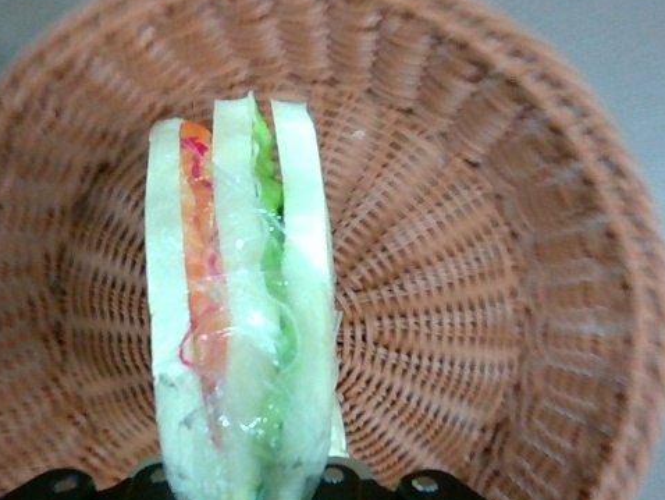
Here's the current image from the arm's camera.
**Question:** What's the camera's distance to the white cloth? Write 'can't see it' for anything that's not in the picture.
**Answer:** can't see it

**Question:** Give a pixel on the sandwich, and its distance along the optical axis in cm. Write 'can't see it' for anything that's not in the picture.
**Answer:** (237, 336), 11.2 centimetres

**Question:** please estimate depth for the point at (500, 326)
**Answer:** 24.2 centimetres

